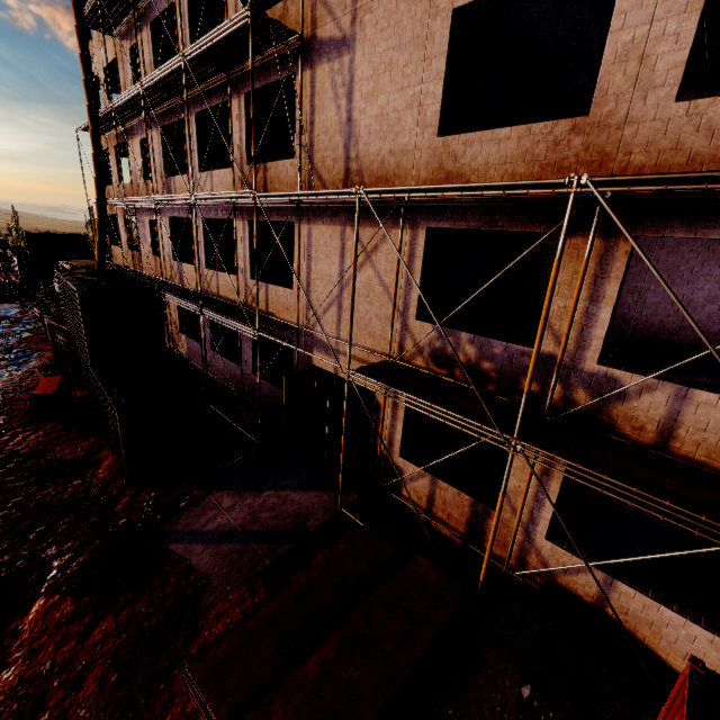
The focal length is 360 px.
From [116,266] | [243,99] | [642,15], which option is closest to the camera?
[642,15]

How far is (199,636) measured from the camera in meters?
6.85

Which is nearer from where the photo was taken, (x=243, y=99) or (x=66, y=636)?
(x=66, y=636)

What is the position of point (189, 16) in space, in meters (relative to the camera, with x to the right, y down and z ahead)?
(-6.52, -13.16, 13.78)

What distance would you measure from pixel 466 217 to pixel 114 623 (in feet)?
35.2

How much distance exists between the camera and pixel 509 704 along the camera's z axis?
231 inches

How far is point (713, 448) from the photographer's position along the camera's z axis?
5.58 m

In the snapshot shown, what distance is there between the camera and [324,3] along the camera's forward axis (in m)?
9.16

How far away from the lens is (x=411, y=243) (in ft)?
28.6

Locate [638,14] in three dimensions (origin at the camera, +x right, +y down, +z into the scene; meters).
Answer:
(4.07, -5.06, 5.26)

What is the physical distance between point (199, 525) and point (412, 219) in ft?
30.7

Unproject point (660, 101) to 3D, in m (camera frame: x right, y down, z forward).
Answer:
(4.40, -3.78, 5.27)

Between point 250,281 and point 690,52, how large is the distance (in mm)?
12860

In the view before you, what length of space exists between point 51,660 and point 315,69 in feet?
46.9

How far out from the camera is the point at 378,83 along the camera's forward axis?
8.50 metres

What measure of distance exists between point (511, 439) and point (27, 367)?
23150mm

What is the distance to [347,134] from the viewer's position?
9438 millimetres

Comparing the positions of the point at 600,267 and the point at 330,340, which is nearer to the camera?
the point at 600,267

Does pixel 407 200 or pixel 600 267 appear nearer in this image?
pixel 600 267

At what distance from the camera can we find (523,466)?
25.5 ft

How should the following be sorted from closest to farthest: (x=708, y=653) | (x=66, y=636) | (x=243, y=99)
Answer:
(x=708, y=653)
(x=66, y=636)
(x=243, y=99)

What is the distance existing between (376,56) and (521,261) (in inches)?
339

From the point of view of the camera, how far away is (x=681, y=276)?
11367 millimetres
